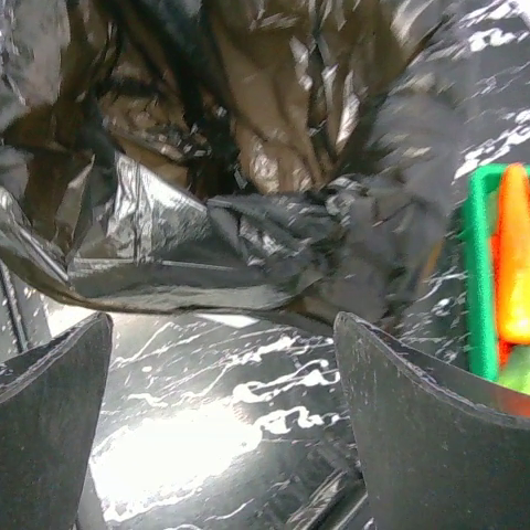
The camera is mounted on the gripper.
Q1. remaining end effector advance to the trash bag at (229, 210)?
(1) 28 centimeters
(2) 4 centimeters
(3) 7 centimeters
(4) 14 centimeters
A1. 2

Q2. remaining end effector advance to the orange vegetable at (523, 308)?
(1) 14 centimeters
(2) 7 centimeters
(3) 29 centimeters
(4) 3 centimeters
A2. 1

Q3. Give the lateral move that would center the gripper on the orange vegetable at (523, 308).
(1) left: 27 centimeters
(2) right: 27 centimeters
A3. 2

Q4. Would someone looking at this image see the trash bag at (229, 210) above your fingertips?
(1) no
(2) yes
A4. 2

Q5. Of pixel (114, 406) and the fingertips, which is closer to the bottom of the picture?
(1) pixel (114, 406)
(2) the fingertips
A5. 1

